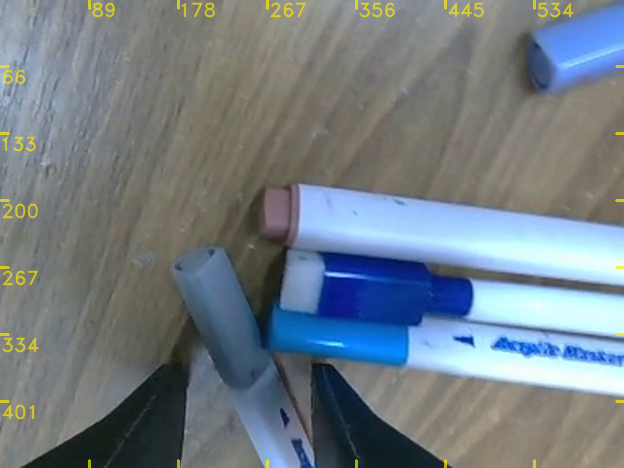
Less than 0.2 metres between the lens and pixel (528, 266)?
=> yes
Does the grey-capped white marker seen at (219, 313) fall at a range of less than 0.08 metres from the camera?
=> no
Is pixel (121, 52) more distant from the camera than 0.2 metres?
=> no
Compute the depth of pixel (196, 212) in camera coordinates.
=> 0.135 metres
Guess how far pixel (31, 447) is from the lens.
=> 0.152 metres
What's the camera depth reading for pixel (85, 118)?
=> 0.126 metres
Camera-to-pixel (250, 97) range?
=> 0.128 metres
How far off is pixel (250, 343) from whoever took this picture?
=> 0.137 metres
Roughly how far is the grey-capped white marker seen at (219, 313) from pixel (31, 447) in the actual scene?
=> 0.066 metres
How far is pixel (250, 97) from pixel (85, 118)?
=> 0.033 metres
